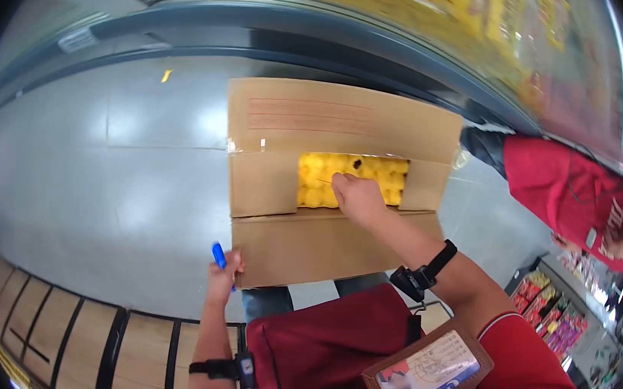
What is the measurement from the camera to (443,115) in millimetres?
498

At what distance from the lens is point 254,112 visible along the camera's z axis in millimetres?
445

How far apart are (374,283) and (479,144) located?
2.062 feet

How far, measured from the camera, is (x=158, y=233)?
35.61 inches

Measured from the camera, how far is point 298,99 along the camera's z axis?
0.450m

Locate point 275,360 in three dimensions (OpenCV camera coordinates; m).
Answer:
(-0.077, 0.339, 0.386)

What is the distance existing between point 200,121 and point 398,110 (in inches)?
26.22

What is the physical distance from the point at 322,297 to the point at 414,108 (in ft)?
4.072

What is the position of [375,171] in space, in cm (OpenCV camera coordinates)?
(17.5, -6.4, 61.7)

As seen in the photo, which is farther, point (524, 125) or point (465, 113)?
point (465, 113)

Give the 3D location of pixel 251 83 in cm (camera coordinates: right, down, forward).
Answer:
(-12.1, -22.4, 42.0)

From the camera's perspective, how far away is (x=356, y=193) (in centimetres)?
38.0

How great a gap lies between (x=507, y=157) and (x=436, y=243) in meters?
0.469

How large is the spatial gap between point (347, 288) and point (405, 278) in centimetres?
26.2

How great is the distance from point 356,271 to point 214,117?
68.9cm

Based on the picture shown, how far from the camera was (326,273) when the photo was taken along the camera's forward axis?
495mm

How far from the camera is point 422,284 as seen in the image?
0.313 meters

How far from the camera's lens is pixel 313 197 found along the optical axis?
58.1 centimetres

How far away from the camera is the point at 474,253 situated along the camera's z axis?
4.943 ft
